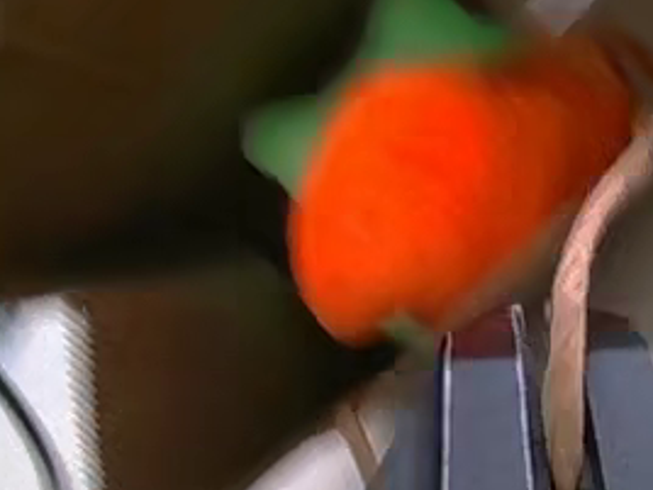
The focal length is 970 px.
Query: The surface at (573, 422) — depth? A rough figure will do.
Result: approximately 0.07 m
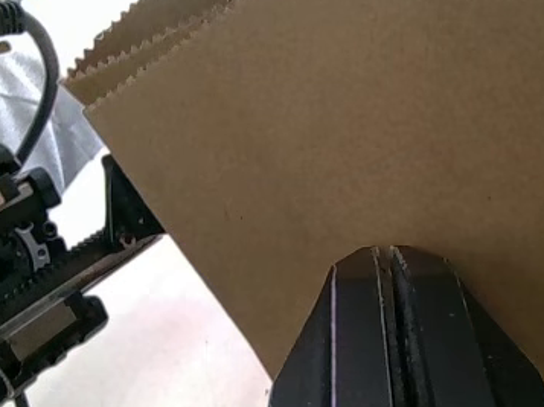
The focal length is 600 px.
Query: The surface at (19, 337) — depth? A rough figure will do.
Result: approximately 0.15 m
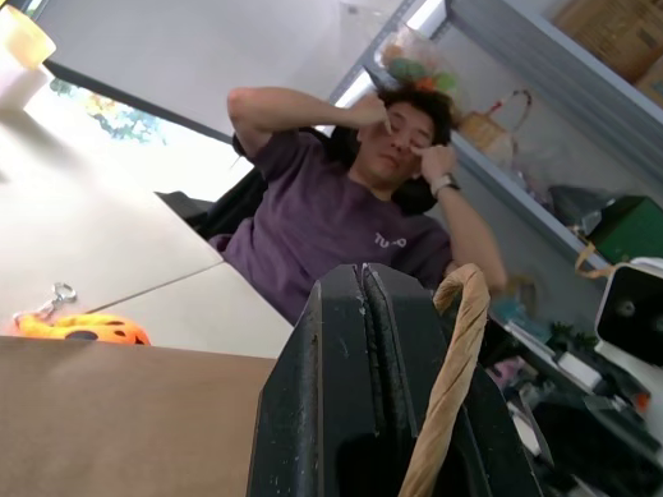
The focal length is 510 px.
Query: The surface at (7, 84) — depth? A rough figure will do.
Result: approximately 0.52 m
